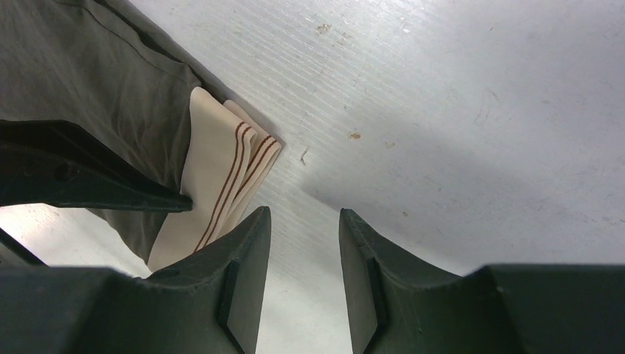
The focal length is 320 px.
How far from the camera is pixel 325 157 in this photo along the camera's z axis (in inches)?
5.99

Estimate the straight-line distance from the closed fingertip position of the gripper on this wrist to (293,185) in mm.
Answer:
23

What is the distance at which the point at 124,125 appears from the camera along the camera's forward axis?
0.190m

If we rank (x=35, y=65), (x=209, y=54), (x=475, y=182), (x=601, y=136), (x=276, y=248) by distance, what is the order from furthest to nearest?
(x=35, y=65)
(x=276, y=248)
(x=209, y=54)
(x=475, y=182)
(x=601, y=136)

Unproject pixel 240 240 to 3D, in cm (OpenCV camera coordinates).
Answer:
(-2.2, 2.0, 10.2)

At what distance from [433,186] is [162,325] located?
118 mm

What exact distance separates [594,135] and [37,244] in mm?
476

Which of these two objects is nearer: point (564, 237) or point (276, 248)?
point (564, 237)

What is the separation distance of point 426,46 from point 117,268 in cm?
31.2

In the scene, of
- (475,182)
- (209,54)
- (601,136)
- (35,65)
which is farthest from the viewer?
(35,65)

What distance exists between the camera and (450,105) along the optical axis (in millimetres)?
120

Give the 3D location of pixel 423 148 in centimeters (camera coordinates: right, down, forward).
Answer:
(4.7, -1.1, 13.1)

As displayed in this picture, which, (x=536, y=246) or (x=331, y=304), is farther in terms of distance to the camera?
(x=331, y=304)

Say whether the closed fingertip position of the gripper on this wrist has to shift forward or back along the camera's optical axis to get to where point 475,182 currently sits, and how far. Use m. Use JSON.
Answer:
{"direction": "back", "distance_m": 0.021}

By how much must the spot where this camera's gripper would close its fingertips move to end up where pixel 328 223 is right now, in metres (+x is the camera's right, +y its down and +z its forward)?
(0.013, 0.007, 0.019)

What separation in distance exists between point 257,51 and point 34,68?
0.591ft

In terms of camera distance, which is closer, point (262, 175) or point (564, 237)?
point (564, 237)

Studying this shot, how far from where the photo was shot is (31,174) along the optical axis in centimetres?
10.9

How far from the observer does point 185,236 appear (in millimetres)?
204

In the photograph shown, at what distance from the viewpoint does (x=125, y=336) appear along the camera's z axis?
3.8 cm

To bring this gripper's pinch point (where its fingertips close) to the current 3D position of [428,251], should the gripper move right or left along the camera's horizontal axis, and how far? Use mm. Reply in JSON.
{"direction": "right", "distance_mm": 59}

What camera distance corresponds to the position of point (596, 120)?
103mm

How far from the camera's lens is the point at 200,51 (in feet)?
0.509

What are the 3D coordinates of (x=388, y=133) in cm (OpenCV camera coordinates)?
(3.3, -1.8, 13.4)

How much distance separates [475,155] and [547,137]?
2.4 cm

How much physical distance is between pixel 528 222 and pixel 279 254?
0.421 feet

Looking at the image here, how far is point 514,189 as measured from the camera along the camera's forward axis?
123 mm
